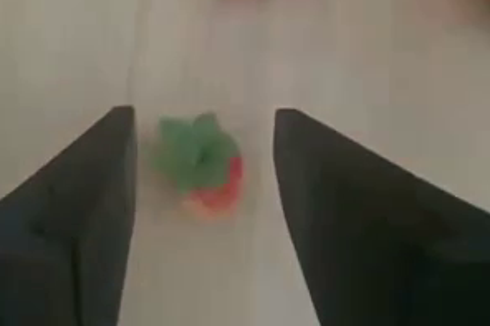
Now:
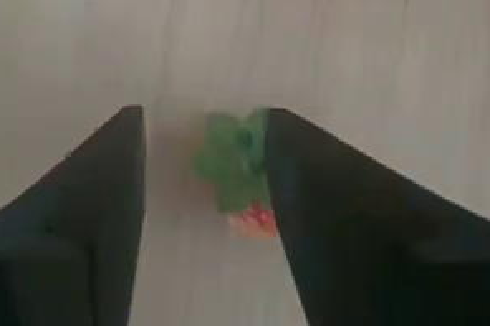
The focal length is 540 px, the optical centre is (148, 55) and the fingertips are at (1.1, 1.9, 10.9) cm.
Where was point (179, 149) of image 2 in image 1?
[145, 147]
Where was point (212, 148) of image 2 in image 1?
[170, 144]
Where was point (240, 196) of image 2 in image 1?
[188, 182]
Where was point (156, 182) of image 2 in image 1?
[141, 177]
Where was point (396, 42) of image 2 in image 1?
[316, 56]
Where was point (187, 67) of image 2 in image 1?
[149, 84]
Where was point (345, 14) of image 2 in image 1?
[274, 37]
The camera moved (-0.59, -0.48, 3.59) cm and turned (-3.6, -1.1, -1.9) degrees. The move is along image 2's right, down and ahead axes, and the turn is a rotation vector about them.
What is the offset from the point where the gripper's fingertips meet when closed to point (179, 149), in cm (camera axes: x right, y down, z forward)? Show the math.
Same point in image 1: (145, 147)
Lens distortion: small
With the camera's turn undone = (145, 147) rotated by (3.6, 1.1, 1.9) degrees = (153, 112)
Shift in y = 112 - 149 = -37 px
Pixels from centre = 112 - 55 = 57 px
Depth = (focal length * move down - pixels from centre * move ahead) / shift = (540 * (-0.48) - 57 * 3.59) / (-37) = (-259.2 - 204.63) / (-37) = -463.83 / (-37) = 12.5 cm
Right of the camera = (x - centre x) * depth / focal length = (179 - 148) * 12.5 / 540 = 0.7 cm
Down from the camera = (y - centre y) * depth / focal length = (149 - 55) * 12.5 / 540 = 2.2 cm
From the fingertips = (right, down, depth) - fingertips = (0.7, 2.2, 12.5) - (1.1, 1.9, 10.9) = (-0.4, 0.3, 1.6) cm
Between the fingers? maybe
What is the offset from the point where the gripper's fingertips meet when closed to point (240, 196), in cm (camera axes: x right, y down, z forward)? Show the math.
Same point in image 1: (188, 182)
Lens distortion: small
With the camera's turn undone = (188, 182) rotated by (3.6, 1.1, 1.9) degrees = (194, 148)
Shift in y = 148 - 196 = -48 px
Pixels from centre = 148 - 55 = 93 px
Depth = (focal length * move down - pixels from centre * move ahead) / shift = (540 * (-0.48) - 93 * 3.59) / (-48) = (-259.2 - 333.87) / (-48) = -593.07 / (-48) = 12.4 cm
Right of the camera = (x - centre x) * depth / focal length = (240 - 148) * 12.4 / 540 = 2.1 cm
Down from the camera = (y - centre y) * depth / focal length = (196 - 55) * 12.4 / 540 = 3.2 cm
From the fingertips = (right, down, depth) - fingertips = (2.1, 3.2, 12.4) - (1.1, 1.9, 10.9) = (1.0, 1.3, 1.5) cm
Between the fingers? no
